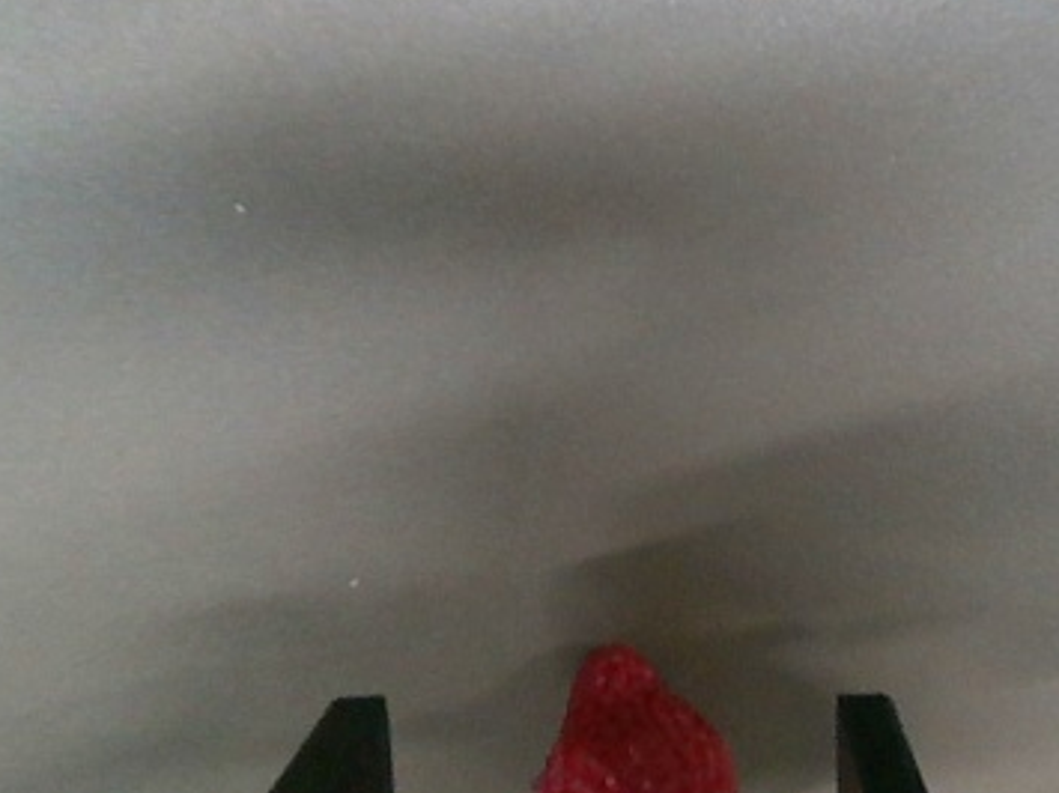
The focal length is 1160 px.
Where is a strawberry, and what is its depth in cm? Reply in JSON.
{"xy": [639, 773], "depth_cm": 16.4}
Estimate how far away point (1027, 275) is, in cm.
16.4
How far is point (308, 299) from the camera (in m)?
0.166
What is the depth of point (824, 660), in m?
0.183
